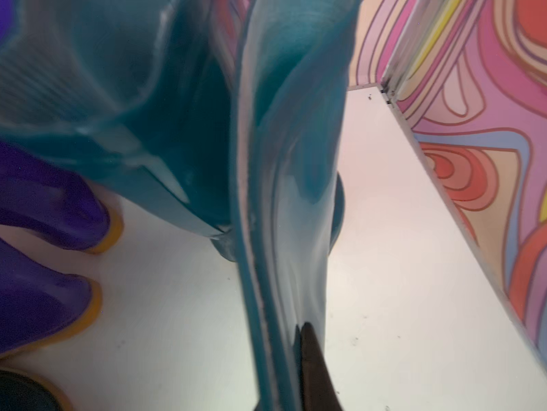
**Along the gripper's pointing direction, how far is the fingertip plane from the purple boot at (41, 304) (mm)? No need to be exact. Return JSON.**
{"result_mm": 86}

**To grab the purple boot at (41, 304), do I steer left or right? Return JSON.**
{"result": "left"}

